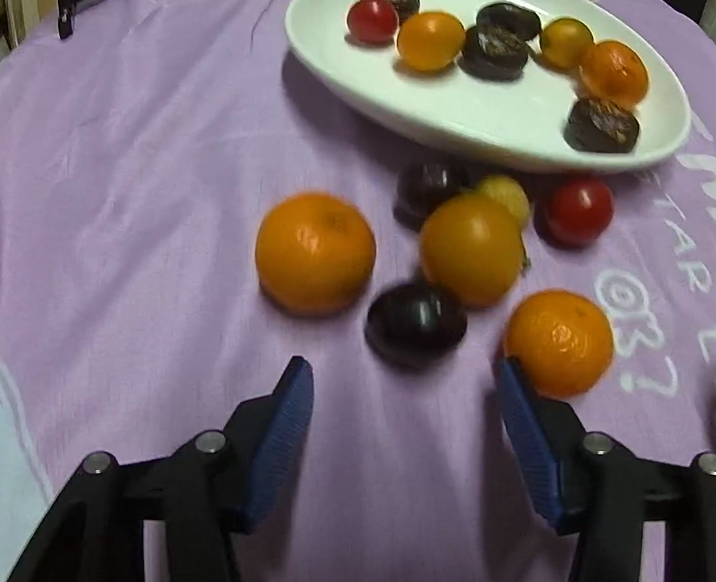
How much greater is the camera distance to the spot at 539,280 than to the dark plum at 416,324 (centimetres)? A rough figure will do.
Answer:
Approximately 3 cm.
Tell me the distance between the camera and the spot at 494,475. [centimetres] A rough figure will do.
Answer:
It's roughly 12 cm from the lens.
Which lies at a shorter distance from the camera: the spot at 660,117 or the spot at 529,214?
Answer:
The spot at 529,214, I think.
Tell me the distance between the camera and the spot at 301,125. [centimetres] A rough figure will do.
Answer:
It's 19 cm away.
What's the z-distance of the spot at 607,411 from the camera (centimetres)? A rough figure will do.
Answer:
Somewhere near 12 cm.
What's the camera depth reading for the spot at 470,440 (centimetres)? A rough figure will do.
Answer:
Estimated at 12 cm.
